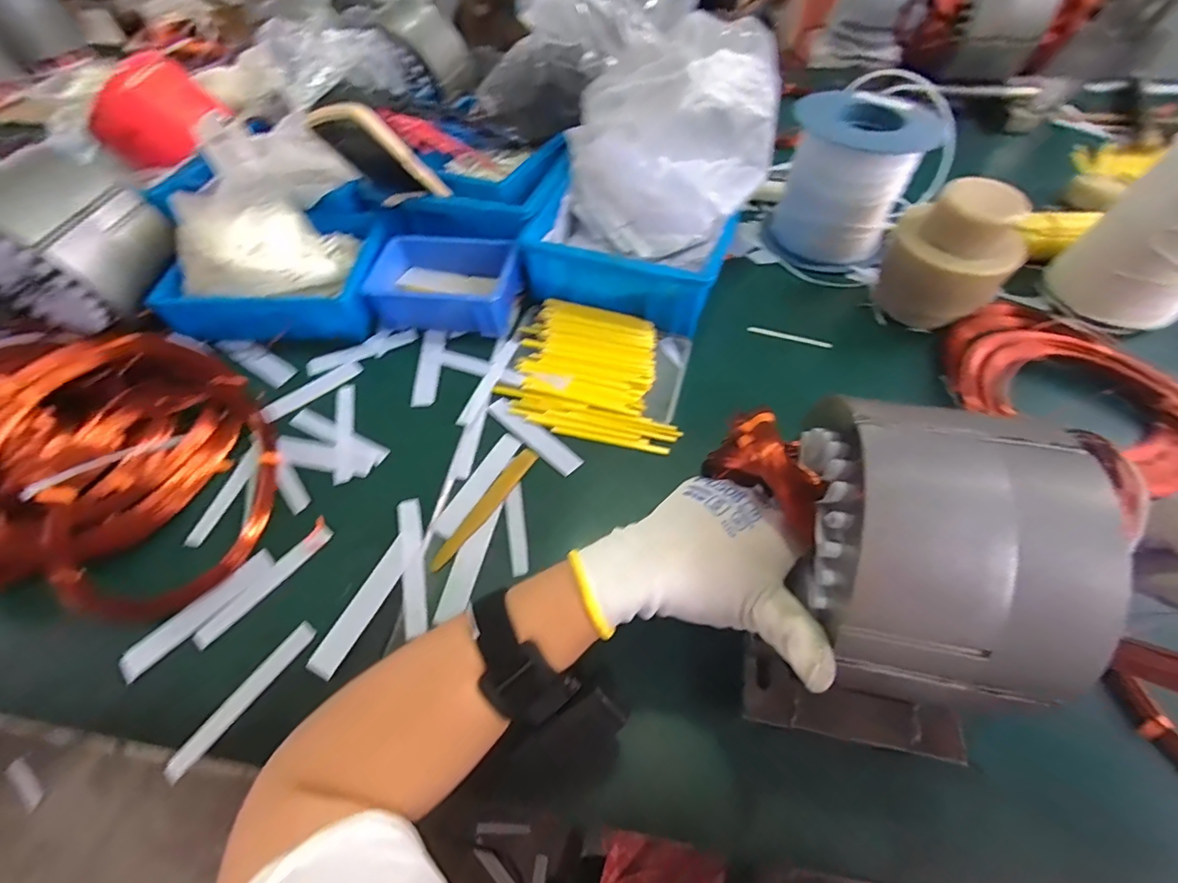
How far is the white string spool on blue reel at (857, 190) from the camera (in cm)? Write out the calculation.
Endpoints: (865, 92), (825, 269)
Actual size ~ 21.1 cm
Size in pixels = sqrt((865 - 825)**2 + (269 - 92)**2) = 181 px
Focal length ~ 500 px
Distance = focal length * actual size / size in pixels = 500 * 21.1 / 181 = 58.3 cm
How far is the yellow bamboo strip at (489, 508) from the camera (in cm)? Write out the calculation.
Endpoints: (532, 450), (434, 572)
Actual size ~ 13.3 cm
Size in pixels = sqrt((532 - 434)**2 + (572 - 450)**2) = 156 px
Distance = focal length * actual size / size in pixels = 500 * 13.3 / 156 = 42.6 cm
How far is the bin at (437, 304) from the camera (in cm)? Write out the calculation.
Endpoints: (366, 280), (521, 291)
Actual size ~ 16.6 cm
Size in pixels = sqrt((521 - 366)**2 + (291 - 280)**2) = 155 px
Distance = focal length * actual size / size in pixels = 500 * 16.6 / 155 = 53.5 cm
